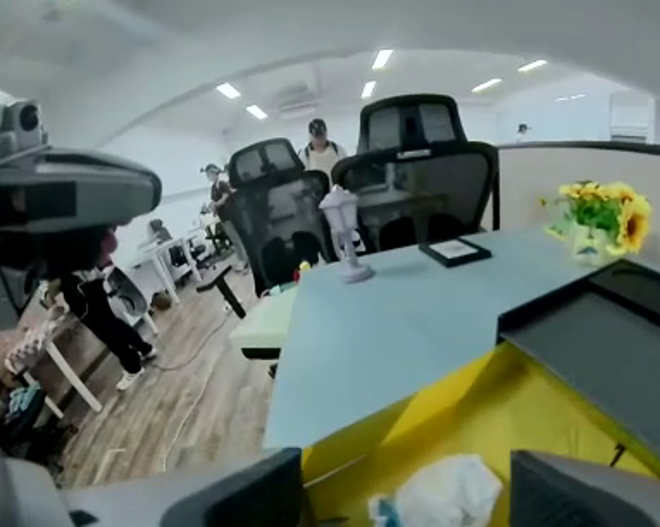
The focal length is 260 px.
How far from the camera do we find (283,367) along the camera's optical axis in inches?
13.70

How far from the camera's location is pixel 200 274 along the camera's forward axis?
442.6cm

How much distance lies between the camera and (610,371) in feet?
0.370

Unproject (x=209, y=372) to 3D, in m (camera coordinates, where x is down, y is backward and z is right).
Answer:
(0.722, -1.731, -0.880)

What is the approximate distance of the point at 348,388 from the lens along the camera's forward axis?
27.4 cm

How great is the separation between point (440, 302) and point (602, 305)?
237 millimetres

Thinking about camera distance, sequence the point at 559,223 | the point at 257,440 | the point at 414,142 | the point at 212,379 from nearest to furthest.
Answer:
the point at 559,223 < the point at 414,142 < the point at 257,440 < the point at 212,379

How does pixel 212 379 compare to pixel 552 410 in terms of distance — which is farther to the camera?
pixel 212 379

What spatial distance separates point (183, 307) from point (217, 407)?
2.188 metres

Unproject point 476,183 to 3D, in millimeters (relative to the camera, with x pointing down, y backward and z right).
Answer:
(-277, -750, 450)

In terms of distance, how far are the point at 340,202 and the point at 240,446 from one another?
4.001 feet

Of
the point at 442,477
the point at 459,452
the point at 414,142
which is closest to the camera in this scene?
the point at 442,477

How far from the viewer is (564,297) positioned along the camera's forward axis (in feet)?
0.668

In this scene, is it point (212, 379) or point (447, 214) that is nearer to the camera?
point (447, 214)

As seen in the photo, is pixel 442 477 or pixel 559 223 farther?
pixel 559 223

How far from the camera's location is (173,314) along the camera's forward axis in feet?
10.194

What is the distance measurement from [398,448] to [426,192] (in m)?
0.767

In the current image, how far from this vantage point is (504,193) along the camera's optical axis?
3.171 ft

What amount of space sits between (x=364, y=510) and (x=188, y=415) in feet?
5.465

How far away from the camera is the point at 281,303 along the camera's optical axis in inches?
46.23

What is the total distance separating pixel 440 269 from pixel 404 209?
15.71 inches

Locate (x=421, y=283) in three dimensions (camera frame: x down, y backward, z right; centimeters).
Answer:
(3.4, -46.4, 16.8)

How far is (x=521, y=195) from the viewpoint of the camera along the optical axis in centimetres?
84.5
